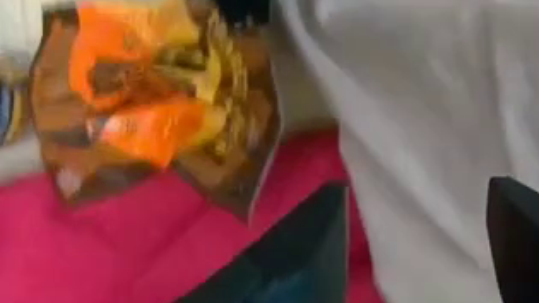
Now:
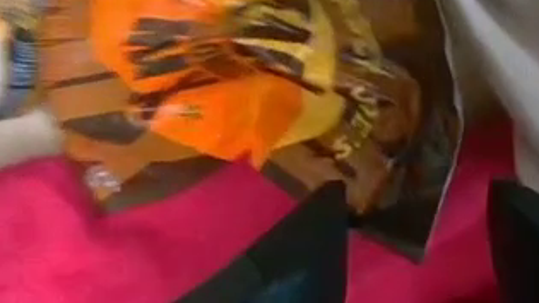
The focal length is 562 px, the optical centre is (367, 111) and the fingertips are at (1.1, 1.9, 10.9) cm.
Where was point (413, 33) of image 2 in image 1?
[263, 65]
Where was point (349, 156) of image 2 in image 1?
[225, 154]
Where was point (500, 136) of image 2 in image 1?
[324, 131]
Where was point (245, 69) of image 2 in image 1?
[165, 92]
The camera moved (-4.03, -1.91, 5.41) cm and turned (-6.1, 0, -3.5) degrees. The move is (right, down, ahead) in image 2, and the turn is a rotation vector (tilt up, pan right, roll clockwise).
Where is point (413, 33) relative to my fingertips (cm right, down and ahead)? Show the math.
Same point in image 1: (263, 65)
Lens distortion: small
Corrected for the turn = (263, 65) rotated by (6.1, 0, 3.5) degrees = (266, -2)
Disparity in x = 266 − 413 = -147 px
Pixels from centre = 266 − 367 = -101 px
Depth = (focal length × move right − pixels from centre × move ahead) / disparity = (562 × (-4.03) − (-101) × 5.41) / (-147) = (-2264.86 − (-546.41)) / (-147) = -1718.45 / (-147) = 11.7 cm
Right of the camera = (x − centre x) × depth / focal length = (413 − 367) × 11.7 / 562 = 1.0 cm
Down from the camera = (y − centre y) × depth / focal length = (33 − 111) × 11.7 / 562 = -1.6 cm
From the fingertips = (right, down, depth) − fingertips = (1.0, -1.6, 11.7) − (1.1, 1.9, 10.9) = (-0.1, -3.5, 0.8) cm
Between the fingers? no
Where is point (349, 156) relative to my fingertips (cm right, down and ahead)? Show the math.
Same point in image 1: (225, 154)
Lens distortion: small
Corrected for the turn = (225, 154) rotated by (6.1, 0, 3.5) degrees = (225, 85)
Disparity in x = 225 − 349 = -124 px
Pixels from centre = 225 − 367 = -142 px
Depth = (focal length × move right − pixels from centre × move ahead) / disparity = (562 × (-4.03) − (-142) × 5.41) / (-124) = (-2264.86 − (-768.22)) / (-124) = -1496.64 / (-124) = 12.1 cm
Right of the camera = (x − centre x) × depth / focal length = (349 − 367) × 12.1 / 562 = -0.4 cm
Down from the camera = (y − centre y) × depth / focal length = (156 − 111) × 12.1 / 562 = 1.0 cm
From the fingertips = (right, down, depth) − fingertips = (-0.4, 1.0, 12.1) − (1.1, 1.9, 10.9) = (-1.5, -0.9, 1.2) cm
Between the fingers? maybe
